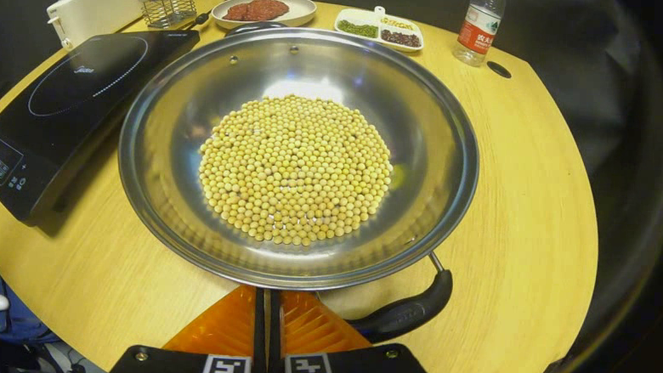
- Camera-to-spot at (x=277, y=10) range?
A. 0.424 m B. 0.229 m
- A
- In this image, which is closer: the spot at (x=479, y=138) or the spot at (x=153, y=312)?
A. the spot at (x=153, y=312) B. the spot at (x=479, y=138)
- A
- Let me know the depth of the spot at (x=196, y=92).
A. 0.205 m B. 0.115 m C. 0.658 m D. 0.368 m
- A
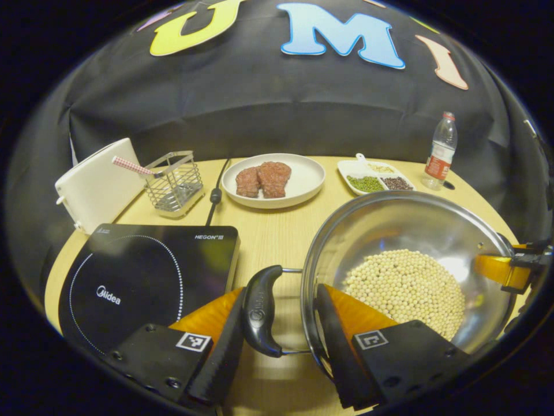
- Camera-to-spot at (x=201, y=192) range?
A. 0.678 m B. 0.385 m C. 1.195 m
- B
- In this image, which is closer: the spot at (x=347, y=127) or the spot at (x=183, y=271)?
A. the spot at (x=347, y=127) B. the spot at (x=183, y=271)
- B
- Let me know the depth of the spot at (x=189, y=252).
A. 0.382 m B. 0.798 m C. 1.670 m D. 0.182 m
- D
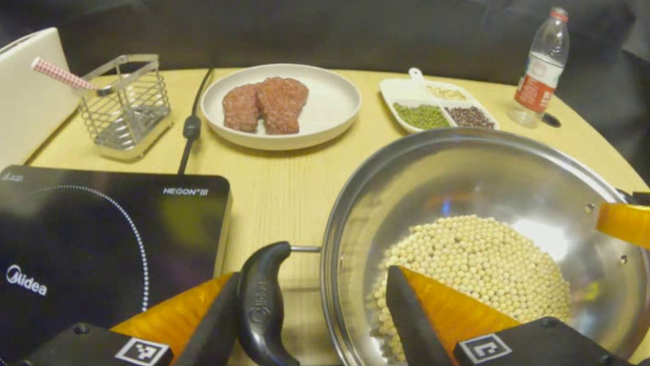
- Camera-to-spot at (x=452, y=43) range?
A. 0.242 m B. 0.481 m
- B
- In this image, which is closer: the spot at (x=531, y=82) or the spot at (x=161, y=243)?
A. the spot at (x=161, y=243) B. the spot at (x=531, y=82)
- A
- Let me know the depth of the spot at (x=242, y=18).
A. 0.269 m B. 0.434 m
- B
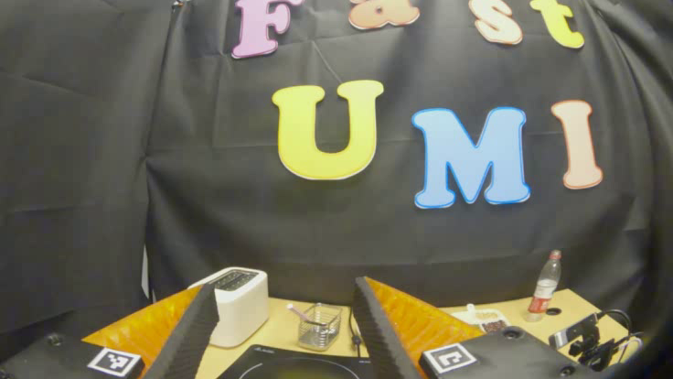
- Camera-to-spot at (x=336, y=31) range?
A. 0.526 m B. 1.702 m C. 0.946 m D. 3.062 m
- C
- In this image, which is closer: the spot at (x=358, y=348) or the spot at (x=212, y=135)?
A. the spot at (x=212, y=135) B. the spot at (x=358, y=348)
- B
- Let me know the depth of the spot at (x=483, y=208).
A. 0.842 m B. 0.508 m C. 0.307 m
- A
